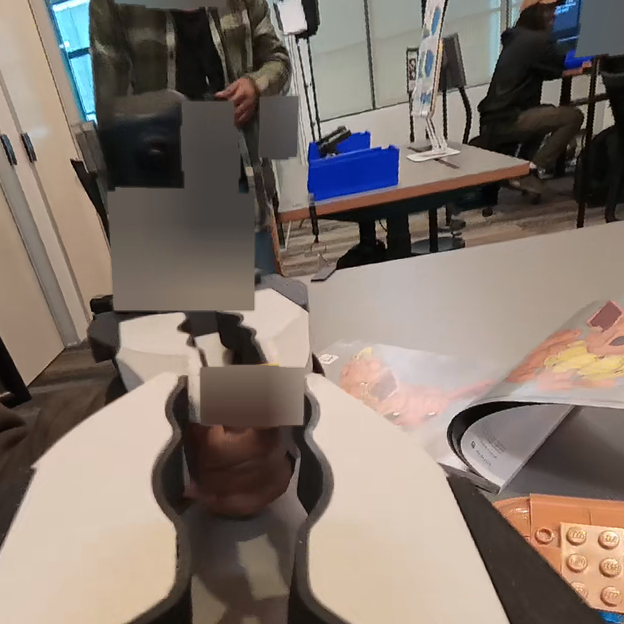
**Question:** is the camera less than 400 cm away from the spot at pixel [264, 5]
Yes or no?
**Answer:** Yes

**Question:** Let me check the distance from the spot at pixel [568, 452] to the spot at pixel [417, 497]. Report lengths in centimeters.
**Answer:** Around 24.6 cm, point to point.

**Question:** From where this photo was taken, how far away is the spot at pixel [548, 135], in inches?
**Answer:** Estimated at 169.1 in.

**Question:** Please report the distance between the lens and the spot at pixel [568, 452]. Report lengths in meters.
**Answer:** It's 0.298 m away.

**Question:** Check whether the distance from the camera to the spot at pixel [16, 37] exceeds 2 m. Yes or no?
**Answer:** Yes

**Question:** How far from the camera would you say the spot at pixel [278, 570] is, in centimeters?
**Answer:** Looks like 23.7 cm.

